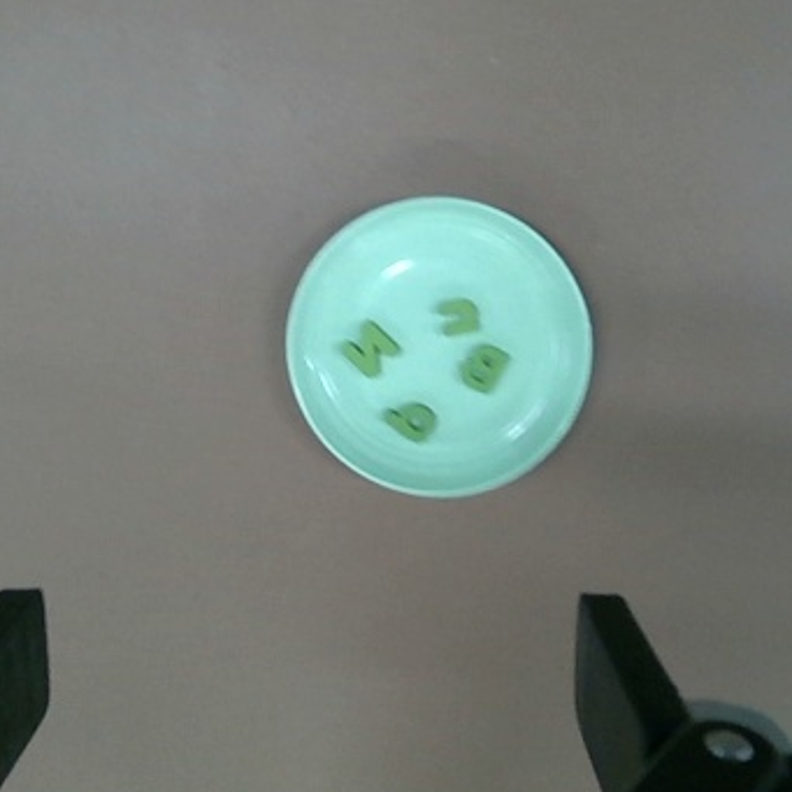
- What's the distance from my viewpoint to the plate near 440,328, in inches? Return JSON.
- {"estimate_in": 24.1}
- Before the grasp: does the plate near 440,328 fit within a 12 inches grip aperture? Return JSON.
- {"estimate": true}
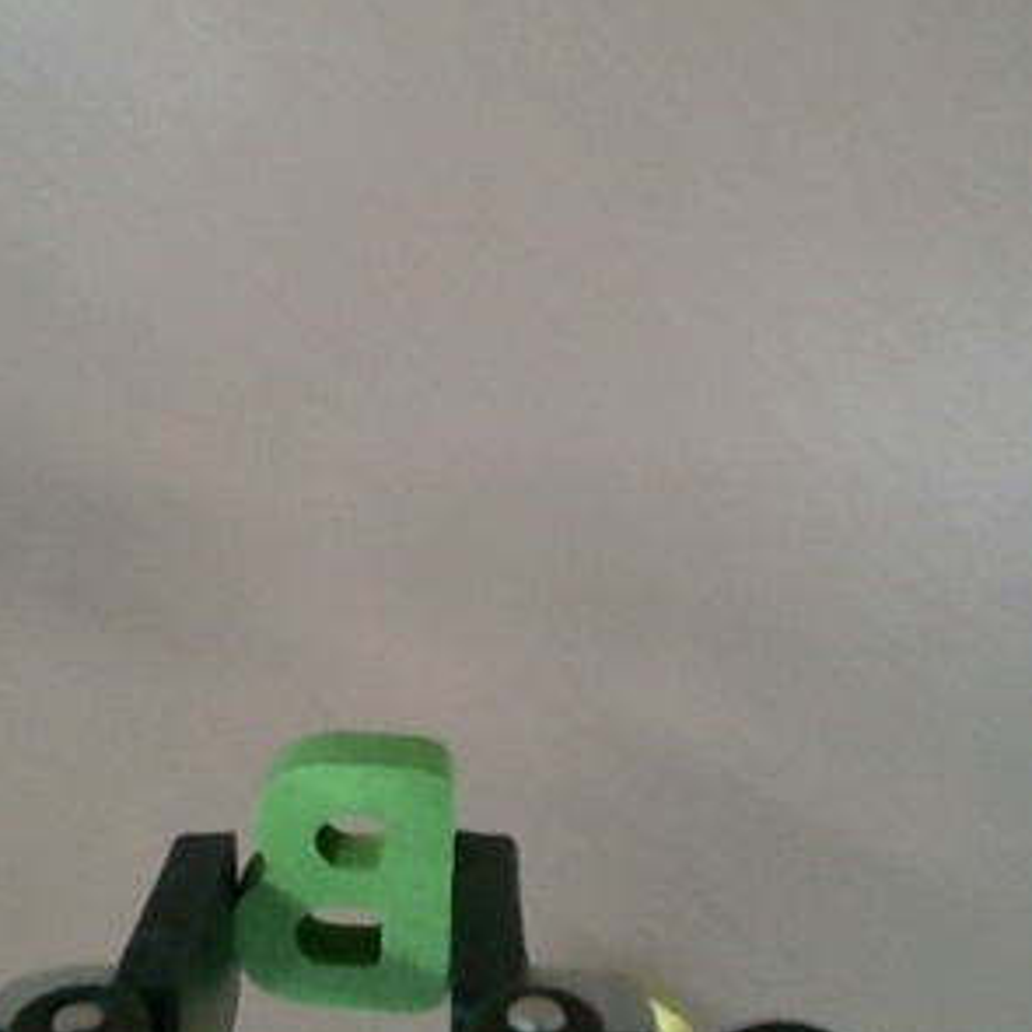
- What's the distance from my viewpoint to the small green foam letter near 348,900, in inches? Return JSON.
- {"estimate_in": 5.9}
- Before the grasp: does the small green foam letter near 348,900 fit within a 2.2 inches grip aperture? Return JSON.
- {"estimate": true}
